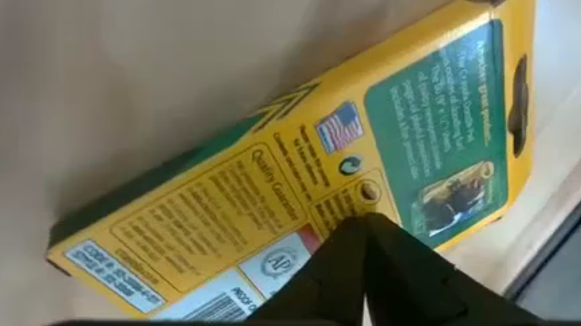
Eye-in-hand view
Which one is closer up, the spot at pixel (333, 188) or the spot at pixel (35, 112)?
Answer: The spot at pixel (35, 112) sits closer.
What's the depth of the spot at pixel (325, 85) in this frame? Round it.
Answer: It's roughly 3 in from the lens.
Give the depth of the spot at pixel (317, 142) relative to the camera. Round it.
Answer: 3 in from the camera.
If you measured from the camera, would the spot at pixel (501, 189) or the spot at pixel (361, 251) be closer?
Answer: That's the spot at pixel (361, 251).
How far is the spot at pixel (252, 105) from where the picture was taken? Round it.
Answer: It's about 3 in away.
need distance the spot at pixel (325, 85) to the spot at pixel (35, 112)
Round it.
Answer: Approximately 2 in.
